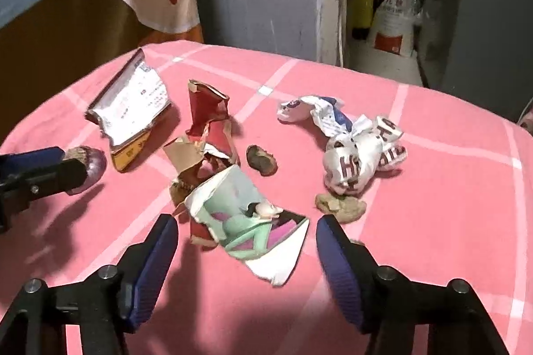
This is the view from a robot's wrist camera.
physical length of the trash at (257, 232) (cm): 5.9
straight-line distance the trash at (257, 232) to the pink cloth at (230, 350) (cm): 6.0
